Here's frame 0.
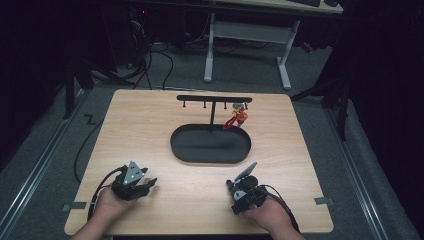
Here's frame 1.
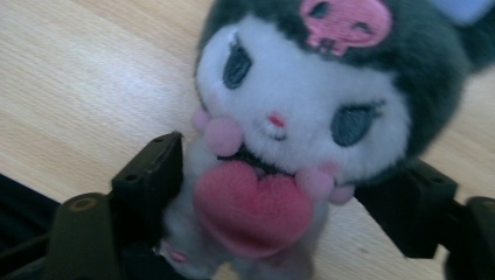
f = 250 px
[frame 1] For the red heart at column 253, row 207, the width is 1.8cm.
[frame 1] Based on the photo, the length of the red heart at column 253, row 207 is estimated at 2.7cm.
